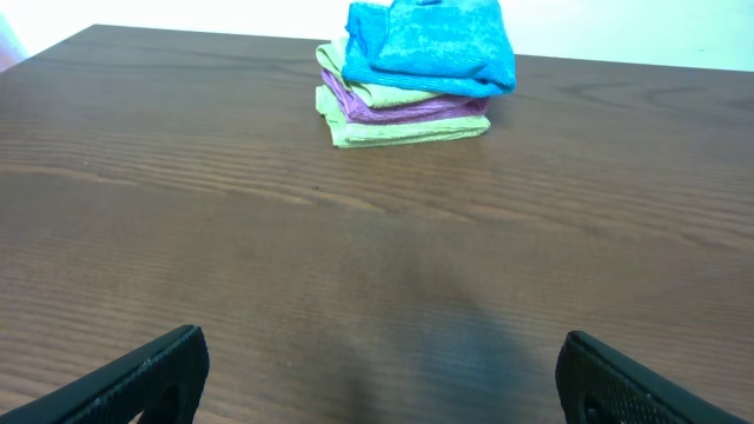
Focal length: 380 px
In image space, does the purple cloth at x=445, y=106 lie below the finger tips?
No

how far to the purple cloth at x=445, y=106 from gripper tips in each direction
Right by 62 mm, up by 3 mm and forward by 297 mm

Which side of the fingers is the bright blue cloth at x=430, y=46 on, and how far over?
Right by 43 mm

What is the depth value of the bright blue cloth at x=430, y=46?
326 mm

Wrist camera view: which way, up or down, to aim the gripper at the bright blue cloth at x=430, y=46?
Up

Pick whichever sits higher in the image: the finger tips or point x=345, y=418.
The finger tips

